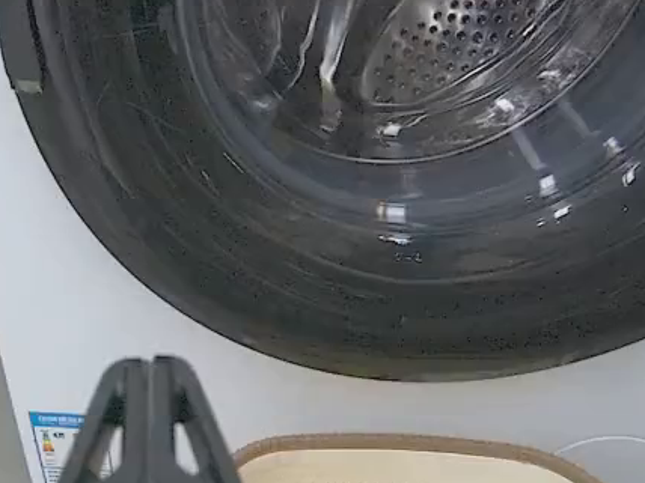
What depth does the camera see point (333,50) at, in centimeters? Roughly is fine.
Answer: approximately 49 centimeters
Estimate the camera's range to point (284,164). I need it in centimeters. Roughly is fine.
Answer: approximately 51 centimeters
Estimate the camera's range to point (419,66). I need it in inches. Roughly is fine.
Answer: approximately 20 inches
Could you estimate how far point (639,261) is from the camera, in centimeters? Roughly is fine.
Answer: approximately 48 centimeters
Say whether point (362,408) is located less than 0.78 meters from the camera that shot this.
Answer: yes
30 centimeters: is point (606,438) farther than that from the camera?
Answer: yes
